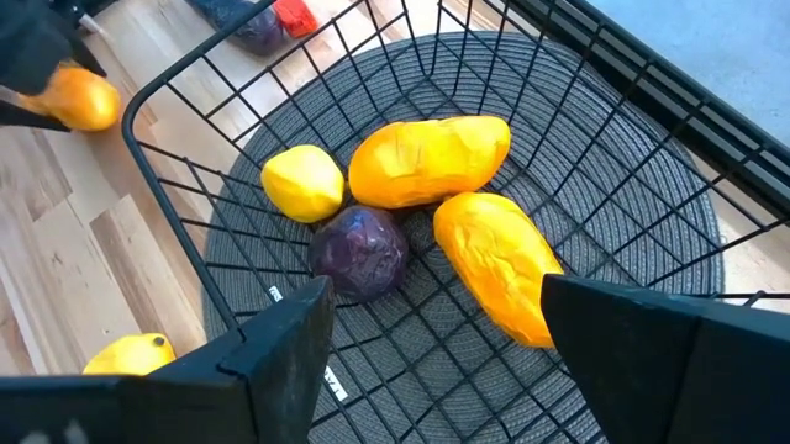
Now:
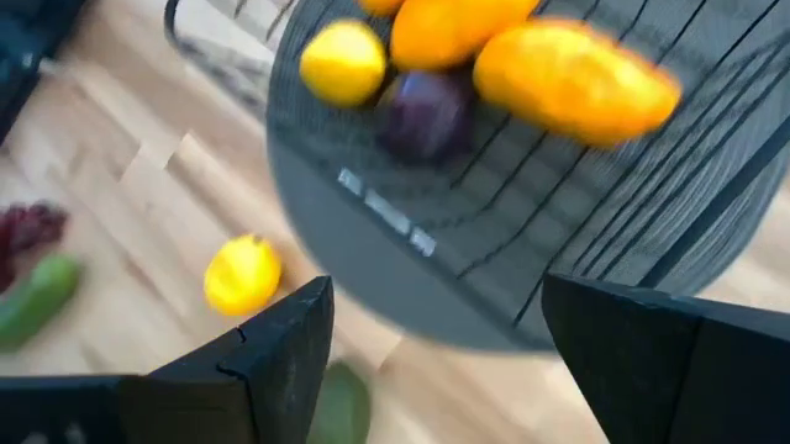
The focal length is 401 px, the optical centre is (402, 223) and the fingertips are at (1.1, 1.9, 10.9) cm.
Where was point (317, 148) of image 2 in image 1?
[256, 255]
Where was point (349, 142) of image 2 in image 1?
[289, 257]
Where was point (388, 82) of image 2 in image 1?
[339, 211]
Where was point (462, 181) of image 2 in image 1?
[392, 332]
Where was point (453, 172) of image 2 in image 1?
[386, 320]
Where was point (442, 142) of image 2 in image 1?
[380, 283]
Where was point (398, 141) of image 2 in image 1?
[336, 270]
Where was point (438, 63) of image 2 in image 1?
[389, 207]
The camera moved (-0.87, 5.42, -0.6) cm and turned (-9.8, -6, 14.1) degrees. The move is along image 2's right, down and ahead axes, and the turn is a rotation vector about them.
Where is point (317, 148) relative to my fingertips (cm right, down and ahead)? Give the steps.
Same point in image 1: (256, 255)
Lens distortion: small
Without the rotation = (256, 255) rotated by (9.8, 6, -14.1) degrees = (306, 215)
Parallax in y = 215 - 148 = 67 px
Pixels from centre = 215 - 223 = -8 px
Depth = (focal length * move down - pixels from centre * move ahead) / parallax = (401 * 5.42 - (-8) * (-0.6)) / 67 = (2173.42 - 4.8) / 67 = 2168.62 / 67 = 32.4 cm
Right of the camera = (x - centre x) * depth / focal length = (317 - 402) * 32.4 / 401 = -6.9 cm
Down from the camera = (y - centre y) * depth / focal length = (148 - 223) * 32.4 / 401 = -6.1 cm
From the fingertips = (right, down, depth) - fingertips = (-6.9, -6.1, 32.4) - (1.1, 1.9, 10.9) = (-8.0, -8.0, 21.5) cm
Is that point where the fingertips would close? no
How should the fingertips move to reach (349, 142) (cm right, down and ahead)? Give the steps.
Same point in image 1: (289, 257)
Lens distortion: small
Without the rotation = (289, 257) rotated by (9.8, 6, -14.1) degrees = (336, 210)
Parallax in y = 210 - 142 = 68 px
Pixels from centre = 210 - 223 = -13 px
Depth = (focal length * move down - pixels from centre * move ahead) / parallax = (401 * 5.42 - (-13) * (-0.6)) / 68 = (2173.42 - 7.8) / 68 = 2165.62 / 68 = 31.8 cm
Right of the camera = (x - centre x) * depth / focal length = (349 - 402) * 31.8 / 401 = -4.2 cm
Down from the camera = (y - centre y) * depth / focal length = (142 - 223) * 31.8 / 401 = -6.4 cm
From the fingertips = (right, down, depth) - fingertips = (-4.2, -6.4, 31.8) - (1.1, 1.9, 10.9) = (-5.3, -8.3, 20.9) cm
Is that point where the fingertips would close? no
